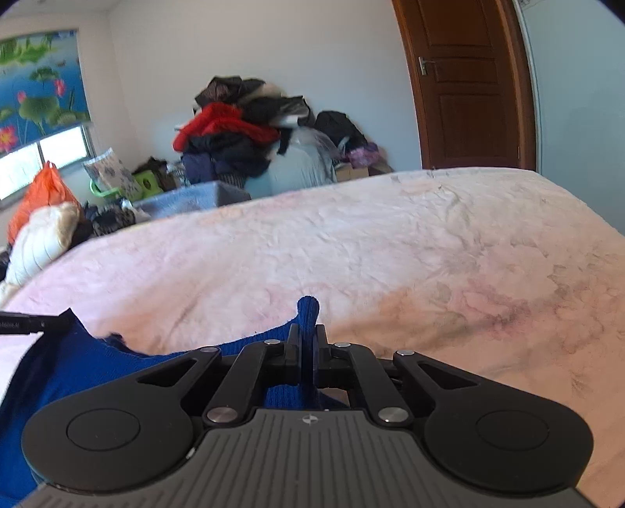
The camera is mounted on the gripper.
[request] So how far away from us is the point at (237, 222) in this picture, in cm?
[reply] 50.6 cm, roughly.
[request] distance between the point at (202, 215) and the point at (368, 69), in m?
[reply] Roughly 1.844 m in a straight line.
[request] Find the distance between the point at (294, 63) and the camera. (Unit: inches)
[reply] It's 71.3 in away.
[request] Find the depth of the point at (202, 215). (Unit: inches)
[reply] Close to 23.5 in.
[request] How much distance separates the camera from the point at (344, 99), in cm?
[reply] 189.1 cm, roughly.
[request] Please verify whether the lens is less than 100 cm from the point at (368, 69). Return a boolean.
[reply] False
